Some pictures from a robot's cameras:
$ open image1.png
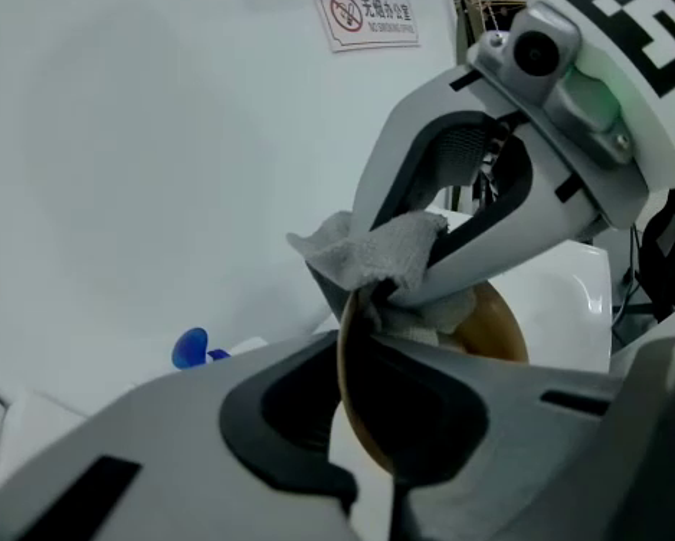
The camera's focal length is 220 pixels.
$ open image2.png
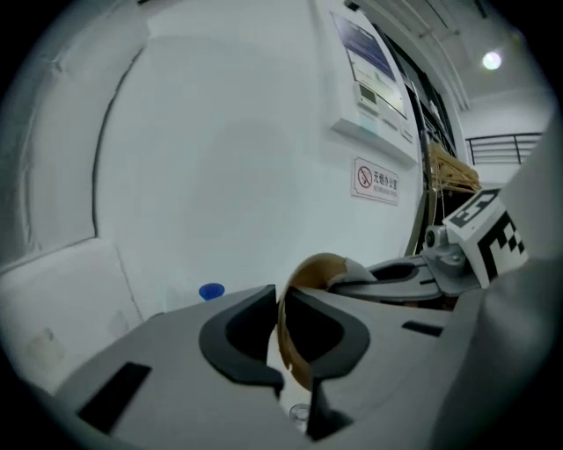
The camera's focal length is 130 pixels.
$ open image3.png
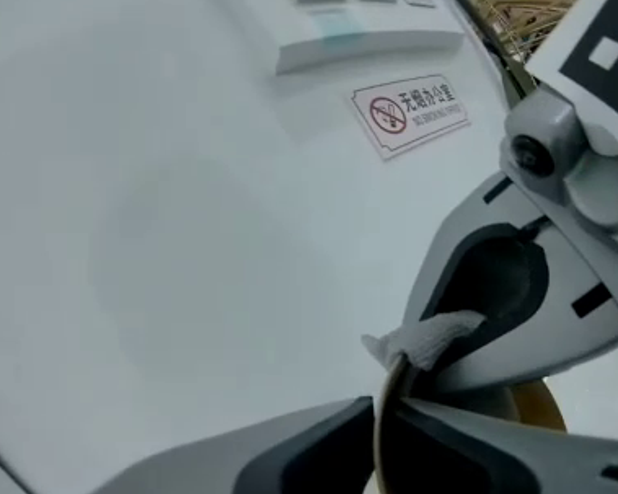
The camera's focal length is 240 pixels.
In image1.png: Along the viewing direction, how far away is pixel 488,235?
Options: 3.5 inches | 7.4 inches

3.5 inches

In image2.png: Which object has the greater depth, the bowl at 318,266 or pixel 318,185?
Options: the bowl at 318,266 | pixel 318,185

pixel 318,185

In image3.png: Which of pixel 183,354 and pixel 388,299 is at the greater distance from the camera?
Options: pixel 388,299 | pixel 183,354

pixel 388,299

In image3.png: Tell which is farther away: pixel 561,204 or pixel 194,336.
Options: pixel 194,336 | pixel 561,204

pixel 194,336

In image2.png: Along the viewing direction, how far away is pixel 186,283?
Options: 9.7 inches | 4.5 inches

9.7 inches

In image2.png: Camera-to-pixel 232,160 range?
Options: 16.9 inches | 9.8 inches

9.8 inches

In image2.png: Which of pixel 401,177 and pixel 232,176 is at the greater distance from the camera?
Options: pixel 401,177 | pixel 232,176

pixel 401,177

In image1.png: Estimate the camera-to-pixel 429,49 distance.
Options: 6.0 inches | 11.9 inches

11.9 inches

